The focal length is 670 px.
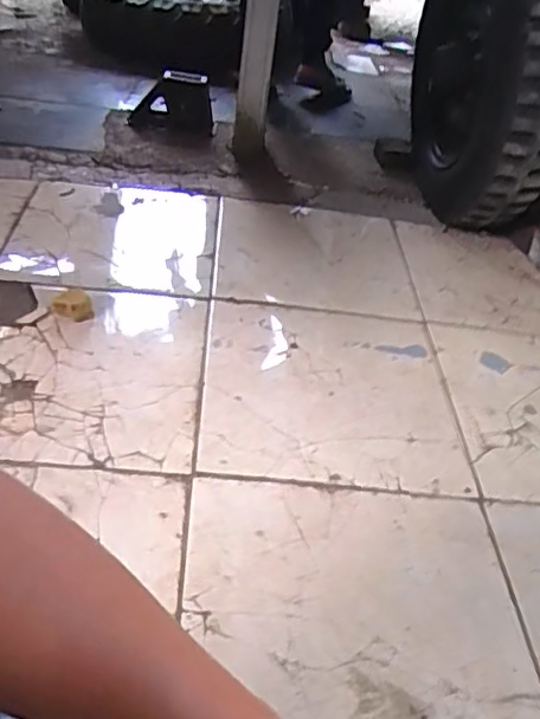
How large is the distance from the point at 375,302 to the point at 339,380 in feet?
0.875

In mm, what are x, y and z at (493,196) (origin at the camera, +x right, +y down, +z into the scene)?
(446, -326, 1333)

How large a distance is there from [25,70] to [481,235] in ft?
4.535

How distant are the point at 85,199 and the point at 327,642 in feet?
3.367

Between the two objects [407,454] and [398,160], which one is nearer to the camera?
[407,454]

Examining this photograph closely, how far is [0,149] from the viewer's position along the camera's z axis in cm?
150.2

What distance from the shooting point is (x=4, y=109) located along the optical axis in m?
1.637

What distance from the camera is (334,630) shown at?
781 millimetres

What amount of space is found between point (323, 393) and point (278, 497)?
227mm

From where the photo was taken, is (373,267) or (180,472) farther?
(373,267)

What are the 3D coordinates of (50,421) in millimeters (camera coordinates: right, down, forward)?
(-313, 88, 952)

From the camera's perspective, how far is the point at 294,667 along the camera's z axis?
741mm

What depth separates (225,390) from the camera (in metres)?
1.035

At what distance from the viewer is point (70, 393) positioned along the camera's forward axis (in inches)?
39.00

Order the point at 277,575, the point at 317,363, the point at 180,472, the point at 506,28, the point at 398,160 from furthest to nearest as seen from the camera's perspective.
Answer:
the point at 398,160
the point at 506,28
the point at 317,363
the point at 180,472
the point at 277,575

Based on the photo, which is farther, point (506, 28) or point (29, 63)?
point (29, 63)

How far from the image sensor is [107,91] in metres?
1.832

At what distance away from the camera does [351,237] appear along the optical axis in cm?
148.7

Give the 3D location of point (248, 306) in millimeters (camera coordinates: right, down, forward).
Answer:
(-41, -98, 1230)

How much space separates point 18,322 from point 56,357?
0.118 m

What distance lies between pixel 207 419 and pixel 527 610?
1.569 feet

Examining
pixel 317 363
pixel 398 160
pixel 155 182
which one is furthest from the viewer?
pixel 398 160

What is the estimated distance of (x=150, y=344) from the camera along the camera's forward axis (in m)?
1.105
